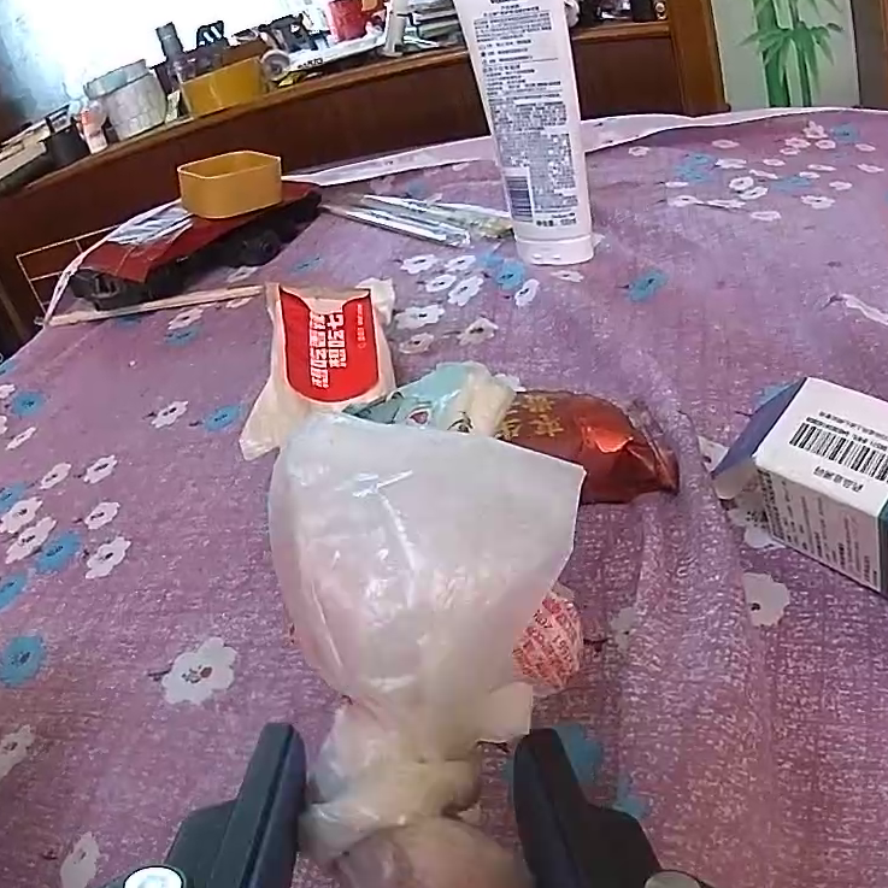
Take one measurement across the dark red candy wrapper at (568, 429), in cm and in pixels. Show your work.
True size ≈ 4.9 cm
Opposite edges: (521, 392), (648, 492)
Size in the image = √((648 - 521)² + (492 - 392)²) = 162 px
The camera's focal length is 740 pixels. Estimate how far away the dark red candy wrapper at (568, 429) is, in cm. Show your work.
Distance = focal length · true size / size in the image = 740 · 4.9 / 162 = 22.4 cm
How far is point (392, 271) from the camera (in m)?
0.408
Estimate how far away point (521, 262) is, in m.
0.366
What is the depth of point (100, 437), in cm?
35.2
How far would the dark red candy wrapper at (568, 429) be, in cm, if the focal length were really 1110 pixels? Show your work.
Distance = focal length · true size / size in the image = 1110 · 4.9 / 162 = 33.6 cm
